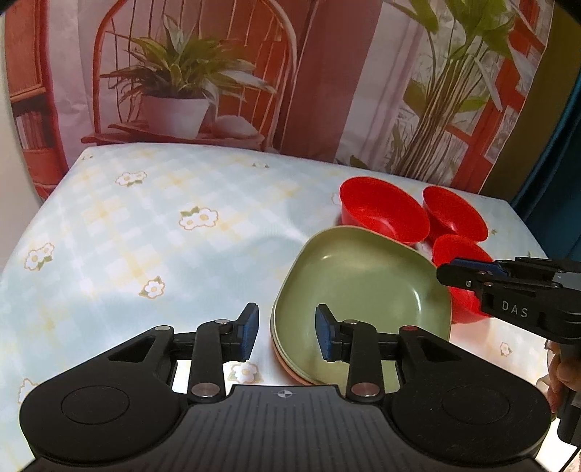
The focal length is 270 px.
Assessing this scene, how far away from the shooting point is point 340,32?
35.1 cm

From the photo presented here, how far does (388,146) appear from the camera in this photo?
0.515 meters

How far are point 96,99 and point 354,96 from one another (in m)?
0.539

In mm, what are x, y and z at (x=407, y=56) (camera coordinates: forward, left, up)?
(369, -223, 342)

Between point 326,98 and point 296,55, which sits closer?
point 296,55

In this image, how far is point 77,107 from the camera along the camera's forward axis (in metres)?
0.419

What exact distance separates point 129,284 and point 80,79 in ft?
1.653

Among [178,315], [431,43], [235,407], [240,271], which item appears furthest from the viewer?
[431,43]

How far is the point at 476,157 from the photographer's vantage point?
50.0cm

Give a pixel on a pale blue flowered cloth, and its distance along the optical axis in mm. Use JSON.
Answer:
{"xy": [163, 225], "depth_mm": 292}

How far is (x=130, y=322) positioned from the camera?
20.6 centimetres

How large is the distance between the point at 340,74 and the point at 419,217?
0.298 meters

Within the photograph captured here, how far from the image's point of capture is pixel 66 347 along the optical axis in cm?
17.0

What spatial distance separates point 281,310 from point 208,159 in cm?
29.8

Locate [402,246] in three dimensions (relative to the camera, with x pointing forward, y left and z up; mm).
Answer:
(233, -108, -2)

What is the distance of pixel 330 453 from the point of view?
4.0 centimetres

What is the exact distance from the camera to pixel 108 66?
36.7 cm

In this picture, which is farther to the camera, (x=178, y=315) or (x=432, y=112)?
(x=432, y=112)
